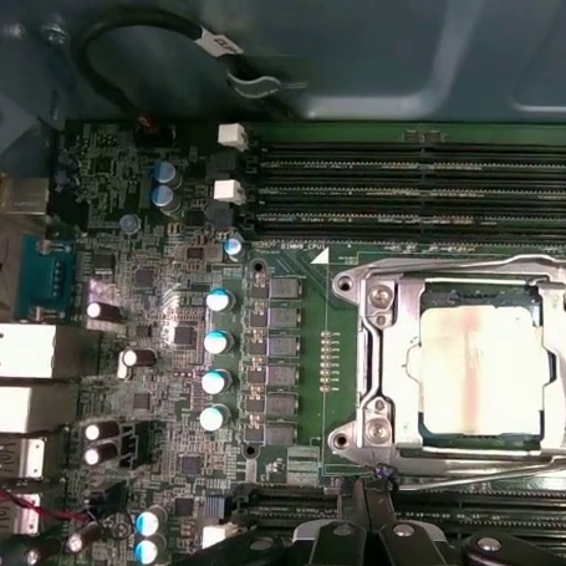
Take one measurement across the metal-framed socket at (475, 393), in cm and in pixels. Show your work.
Real size ≈ 7.7 cm
Edges: (472, 262), (478, 482)
Size in the image = √((478 − 472)² + (482 − 262)²) = 220 px
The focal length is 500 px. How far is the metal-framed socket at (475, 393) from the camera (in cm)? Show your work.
Depth = focal length × real size ÷ size in the image = 500 × 7.7 ÷ 220 = 17.5 cm
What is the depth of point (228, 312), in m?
0.182
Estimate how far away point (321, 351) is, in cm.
17.9
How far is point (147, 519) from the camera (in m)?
0.167
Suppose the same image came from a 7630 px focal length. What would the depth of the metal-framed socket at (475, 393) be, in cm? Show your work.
Depth = focal length × real size ÷ size in the image = 7630 × 7.7 ÷ 220 = 267.1 cm
